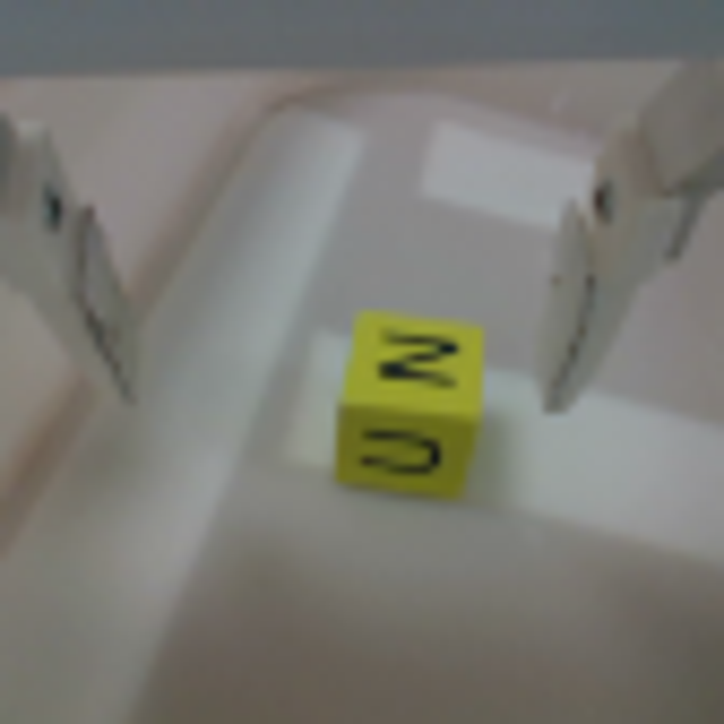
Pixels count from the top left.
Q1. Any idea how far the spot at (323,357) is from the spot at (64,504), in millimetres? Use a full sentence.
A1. The straight-line distance between the spot at (323,357) and the spot at (64,504) is 86 millimetres.

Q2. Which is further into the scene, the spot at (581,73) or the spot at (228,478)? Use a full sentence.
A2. Of the spot at (581,73) and the spot at (228,478), the one sitting further away is the spot at (581,73).

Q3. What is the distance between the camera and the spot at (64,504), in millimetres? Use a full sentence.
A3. The distance from the camera to the spot at (64,504) is 230 millimetres.

